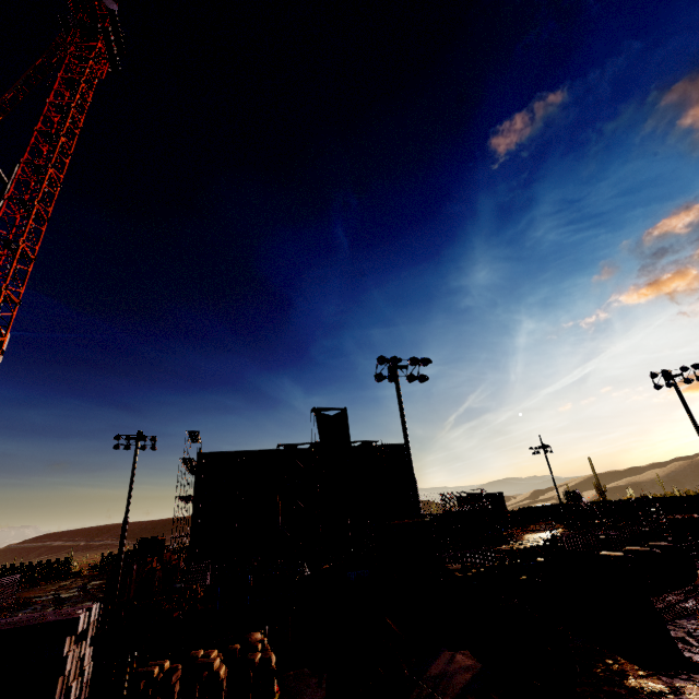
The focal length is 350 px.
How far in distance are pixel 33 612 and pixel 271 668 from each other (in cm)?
3155

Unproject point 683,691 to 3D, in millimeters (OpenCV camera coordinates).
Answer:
(7772, 7975, 8141)

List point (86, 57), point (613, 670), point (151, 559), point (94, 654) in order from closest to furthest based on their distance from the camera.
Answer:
point (613, 670) < point (94, 654) < point (151, 559) < point (86, 57)

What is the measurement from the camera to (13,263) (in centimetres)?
3080

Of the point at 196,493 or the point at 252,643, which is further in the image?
the point at 196,493

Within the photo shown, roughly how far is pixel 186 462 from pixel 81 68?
52366 millimetres

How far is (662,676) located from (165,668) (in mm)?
13464

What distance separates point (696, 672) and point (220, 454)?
3588 cm

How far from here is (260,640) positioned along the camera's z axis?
430 inches

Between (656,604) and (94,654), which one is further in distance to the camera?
(94,654)

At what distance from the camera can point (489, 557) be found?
119 ft

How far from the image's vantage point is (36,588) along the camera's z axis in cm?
4253

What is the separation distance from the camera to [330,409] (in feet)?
138

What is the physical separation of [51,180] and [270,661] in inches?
1922

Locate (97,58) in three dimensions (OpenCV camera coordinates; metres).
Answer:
(-34.58, -39.97, 48.00)

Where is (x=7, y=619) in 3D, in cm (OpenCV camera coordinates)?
(-912, 720, 931)

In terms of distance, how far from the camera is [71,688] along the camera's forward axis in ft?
28.3

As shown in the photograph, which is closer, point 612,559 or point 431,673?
point 612,559

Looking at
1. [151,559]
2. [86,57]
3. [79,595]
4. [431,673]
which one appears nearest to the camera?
[431,673]

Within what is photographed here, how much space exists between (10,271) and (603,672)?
4478 cm

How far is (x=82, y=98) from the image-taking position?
44031 millimetres

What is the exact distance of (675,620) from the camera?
12.6m

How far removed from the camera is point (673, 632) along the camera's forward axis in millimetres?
11617
